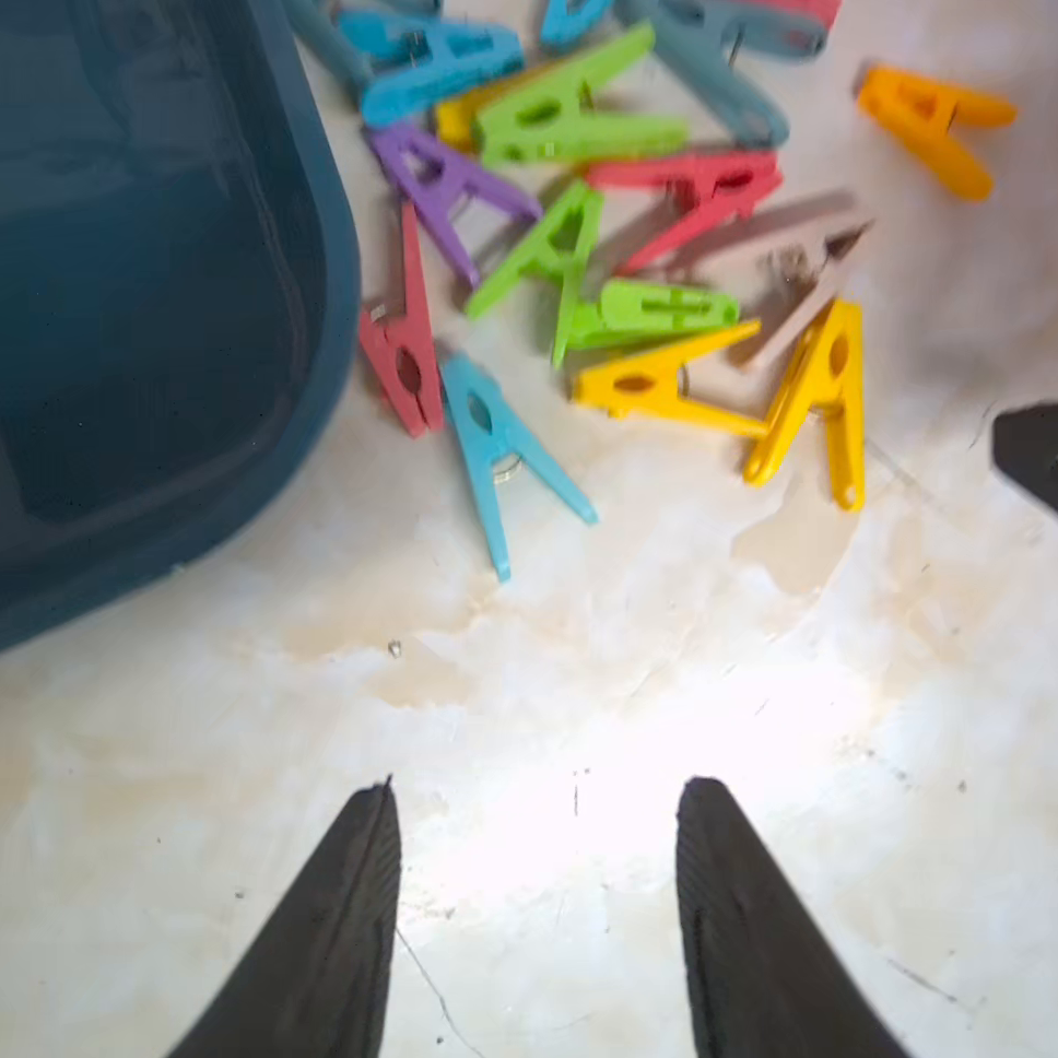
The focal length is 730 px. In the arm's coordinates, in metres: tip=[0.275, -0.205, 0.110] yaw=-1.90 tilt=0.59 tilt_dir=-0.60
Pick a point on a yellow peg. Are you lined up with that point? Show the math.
Yellow peg: at (624, 386)
Where the gripper would land: (456, 665)
Error right in the picture ≈ 0.044 m
Error up in the picture ≈ 0.070 m
Picture right, in the arm's axes = (cos(yaw), sin(yaw)) = (cos(-1.90), sin(-1.90)) = (-0.323, -0.946)
Picture up, in the arm's axes = (-sin(yaw), cos(yaw)) = (0.946, -0.323)
Move = error right × picture right + error up × picture up = 0.044 × (-0.323, -0.946) + 0.070 × (0.946, -0.323) = (0.052, -0.064) m
New position = tip + move = (0.275, -0.205) + (0.052, -0.064) = (0.327, -0.269) m
Distance to move = √(0.052² + (-0.064)²) = 0.082 m
Lined up (within 0.02 m)? 0.082 ≥ 0.02, so no
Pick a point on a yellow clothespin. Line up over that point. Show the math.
Yellow clothespin: at (916, 104)
Where the gripper would land: (456, 665)
Error right in the picture ≈ 0.141 m
Error up in the picture ≈ 0.154 m
Picture right, in the arm's axes = (cos(yaw), sin(yaw)) = (cos(-1.90), sin(-1.90)) = (-0.323, -0.946)
Picture up, in the arm's axes = (-sin(yaw), cos(yaw)) = (0.946, -0.323)
Move = error right × picture right + error up × picture up = 0.141 × (-0.323, -0.946) + 0.154 × (0.946, -0.323) = (0.100, -0.183) m
New position = tip + move = (0.275, -0.205) + (0.100, -0.183) = (0.375, -0.388) m
Distance to move = √(0.100² + (-0.183)²) = 0.209 m
Lined up already (within 0.02 m)? 0.209 ≥ 0.02, so no
